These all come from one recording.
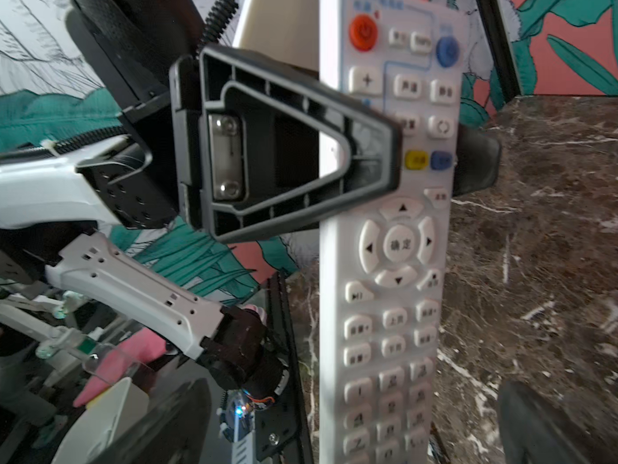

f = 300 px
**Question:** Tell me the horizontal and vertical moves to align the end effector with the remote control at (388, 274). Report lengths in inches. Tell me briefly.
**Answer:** That's 0.5 inches right and 1.3 inches up.

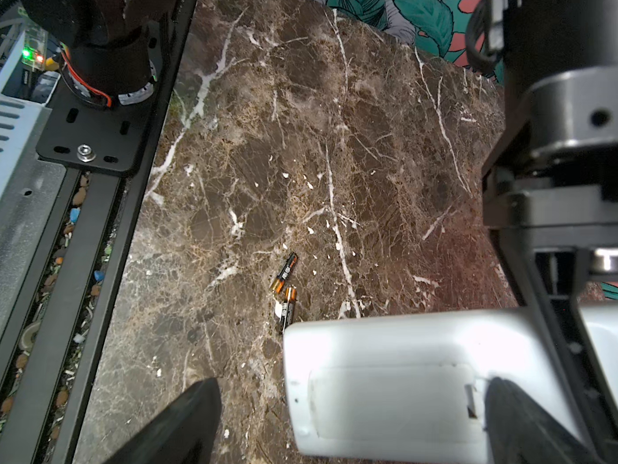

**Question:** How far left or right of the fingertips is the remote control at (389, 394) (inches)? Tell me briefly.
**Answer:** Something like 0.6 inches right.

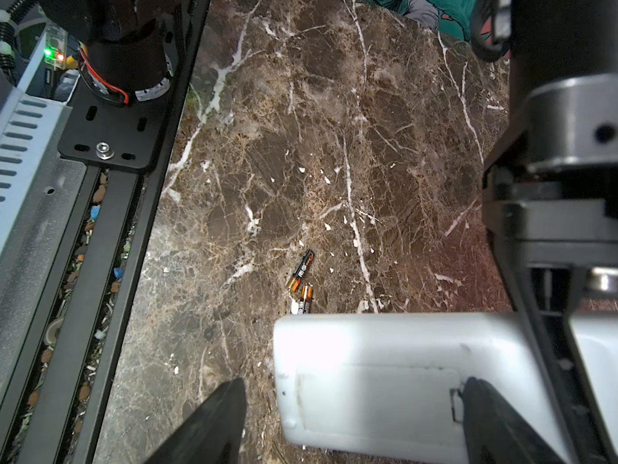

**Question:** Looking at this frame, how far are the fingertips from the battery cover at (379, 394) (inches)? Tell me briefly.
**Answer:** 0.6 inches from the fingertips.

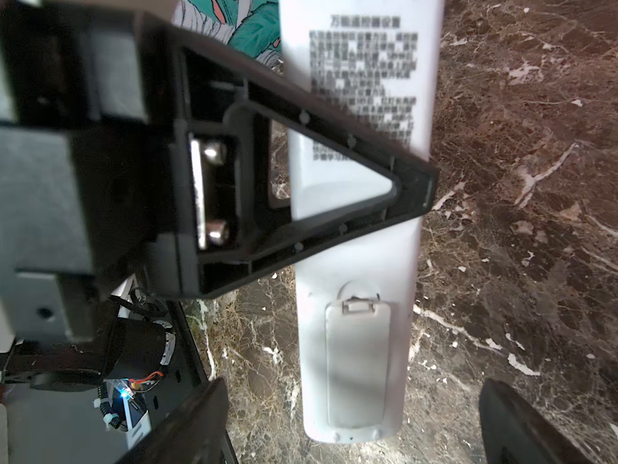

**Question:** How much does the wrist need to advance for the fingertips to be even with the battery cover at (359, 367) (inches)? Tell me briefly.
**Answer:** Close to 0.9 inches.

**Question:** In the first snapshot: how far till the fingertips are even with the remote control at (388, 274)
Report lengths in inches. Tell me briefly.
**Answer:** It's 0.6 inches.

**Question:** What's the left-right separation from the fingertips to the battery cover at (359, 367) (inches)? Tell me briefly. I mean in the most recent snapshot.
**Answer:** Looks like 0.2 inches right.

